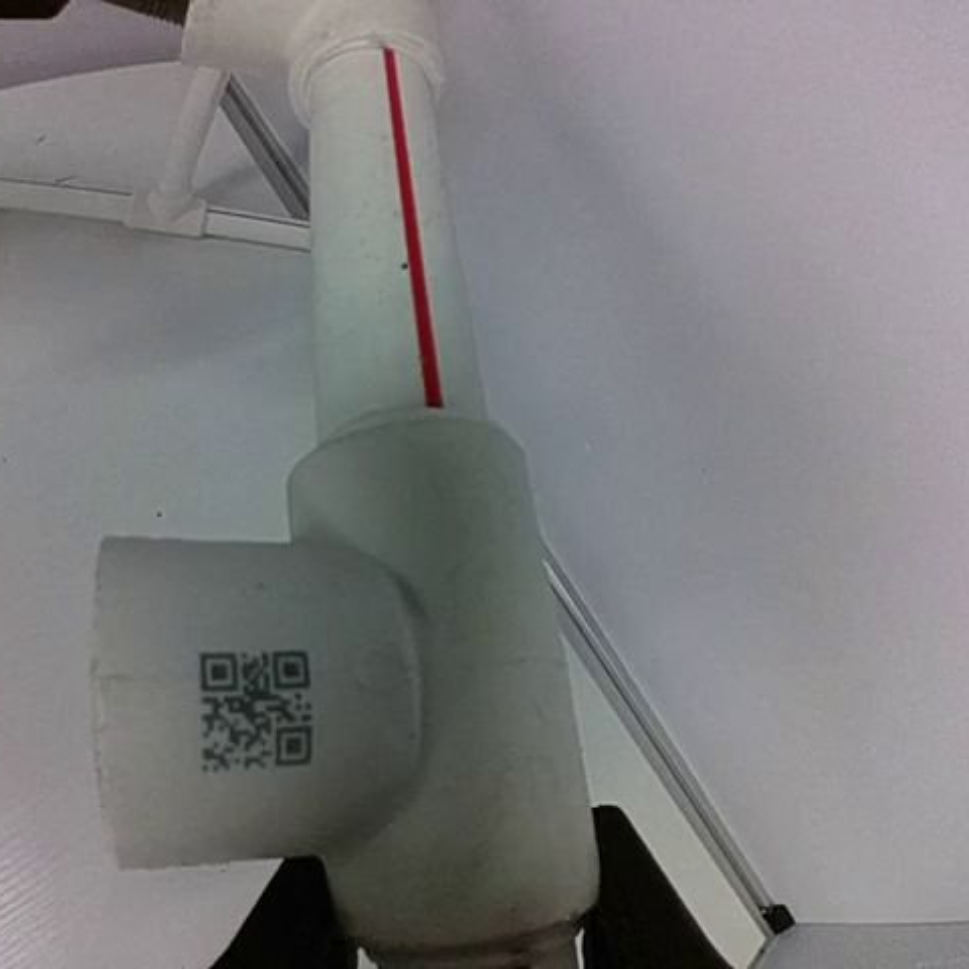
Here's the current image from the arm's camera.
lateral and vertical TCP move to the white pipe at x=374, y=362: Left 0.6 inches, up 2.5 inches.
gripper-frame in-plane fingertip move to the QR code at x=257, y=707: Left 0.9 inches, up 1.7 inches.
forward reach from fingertips to the white pipe at x=374, y=362: 1.0 inches.
